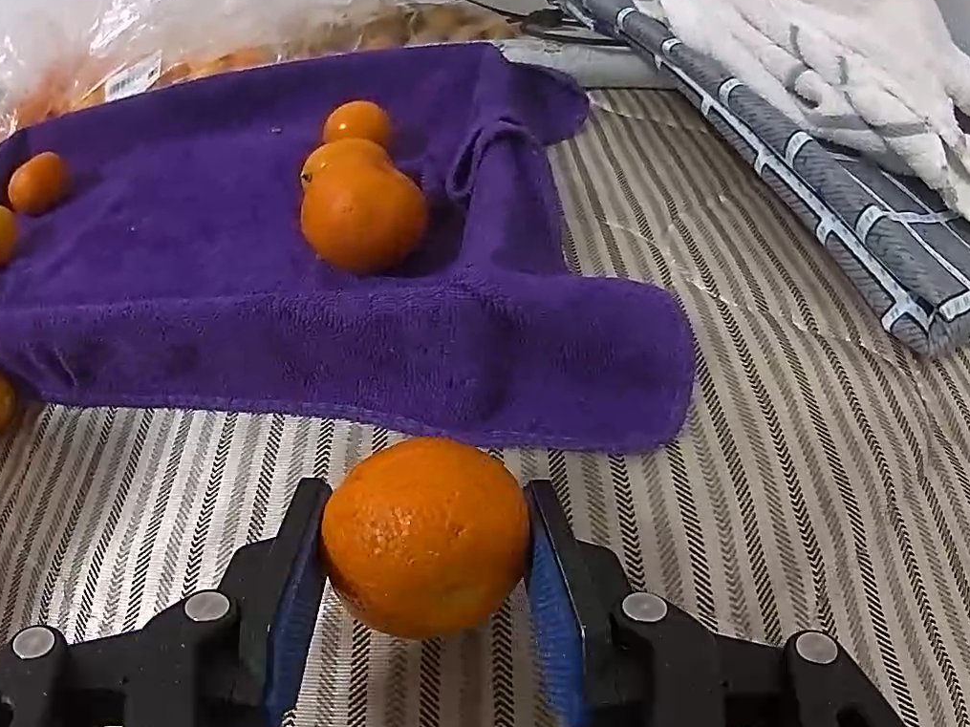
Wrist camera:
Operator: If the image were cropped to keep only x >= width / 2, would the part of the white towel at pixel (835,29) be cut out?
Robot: No
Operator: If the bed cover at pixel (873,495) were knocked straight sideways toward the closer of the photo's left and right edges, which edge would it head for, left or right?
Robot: Right
